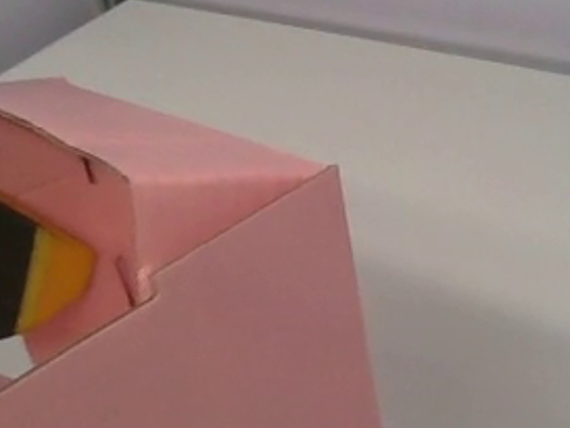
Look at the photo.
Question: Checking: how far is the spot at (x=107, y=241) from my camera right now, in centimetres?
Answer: about 26.7 cm

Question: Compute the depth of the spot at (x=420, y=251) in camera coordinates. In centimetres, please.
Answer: about 47.8 cm

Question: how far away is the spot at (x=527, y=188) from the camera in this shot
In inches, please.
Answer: about 20.0 in

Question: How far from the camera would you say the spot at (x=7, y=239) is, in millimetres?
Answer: about 245 mm

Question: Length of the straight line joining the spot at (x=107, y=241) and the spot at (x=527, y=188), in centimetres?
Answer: about 31.9 cm

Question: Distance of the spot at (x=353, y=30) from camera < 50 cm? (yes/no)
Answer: no

